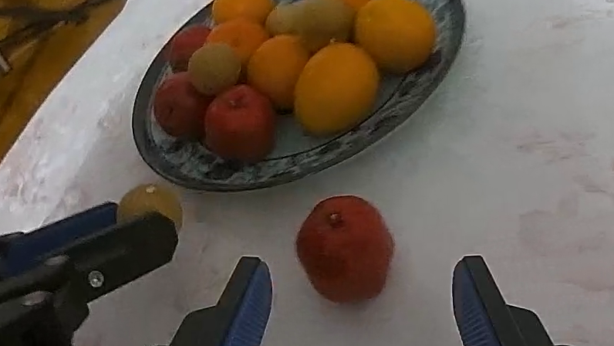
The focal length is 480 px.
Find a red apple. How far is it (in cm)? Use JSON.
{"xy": [344, 245], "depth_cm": 13.6}
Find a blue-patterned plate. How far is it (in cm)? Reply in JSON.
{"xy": [301, 154], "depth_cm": 19.7}
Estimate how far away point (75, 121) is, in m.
0.281
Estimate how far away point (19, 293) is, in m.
0.093
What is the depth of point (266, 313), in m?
0.110
